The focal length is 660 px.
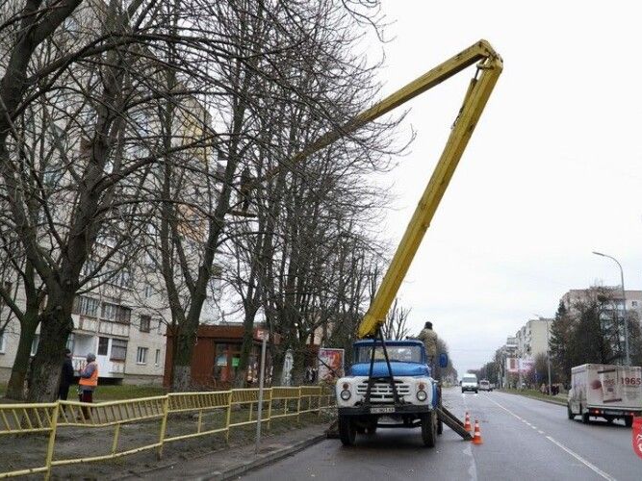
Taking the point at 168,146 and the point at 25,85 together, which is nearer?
the point at 25,85

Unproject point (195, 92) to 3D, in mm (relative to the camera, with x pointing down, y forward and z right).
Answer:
(-2044, 9207, -1731)

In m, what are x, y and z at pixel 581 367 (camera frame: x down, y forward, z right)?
(5.47, 28.58, 11.27)

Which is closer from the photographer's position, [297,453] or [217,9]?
[217,9]

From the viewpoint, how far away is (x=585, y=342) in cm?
6373

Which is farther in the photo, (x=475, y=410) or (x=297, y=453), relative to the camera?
(x=475, y=410)

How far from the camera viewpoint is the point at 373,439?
1799cm

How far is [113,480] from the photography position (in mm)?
9102

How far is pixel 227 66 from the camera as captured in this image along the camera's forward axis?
8678 mm

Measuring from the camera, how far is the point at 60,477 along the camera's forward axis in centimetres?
884

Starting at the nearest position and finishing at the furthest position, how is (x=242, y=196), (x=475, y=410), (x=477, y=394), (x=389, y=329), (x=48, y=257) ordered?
(x=242, y=196) < (x=48, y=257) < (x=475, y=410) < (x=389, y=329) < (x=477, y=394)

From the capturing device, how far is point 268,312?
14.3 metres

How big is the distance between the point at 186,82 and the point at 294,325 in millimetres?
15086

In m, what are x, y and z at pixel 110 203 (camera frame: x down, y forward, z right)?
(-0.69, 12.39, -3.92)

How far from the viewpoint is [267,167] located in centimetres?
1151

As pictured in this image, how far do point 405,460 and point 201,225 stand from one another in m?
6.21

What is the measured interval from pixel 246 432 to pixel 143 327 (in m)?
41.8

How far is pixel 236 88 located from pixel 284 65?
96 centimetres

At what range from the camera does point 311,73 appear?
341 inches

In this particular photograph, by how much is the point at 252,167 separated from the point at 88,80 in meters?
6.23

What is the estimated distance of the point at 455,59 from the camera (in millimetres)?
16012

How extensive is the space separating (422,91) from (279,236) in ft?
22.8

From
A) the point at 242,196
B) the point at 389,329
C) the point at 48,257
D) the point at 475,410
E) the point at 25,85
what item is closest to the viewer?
the point at 25,85
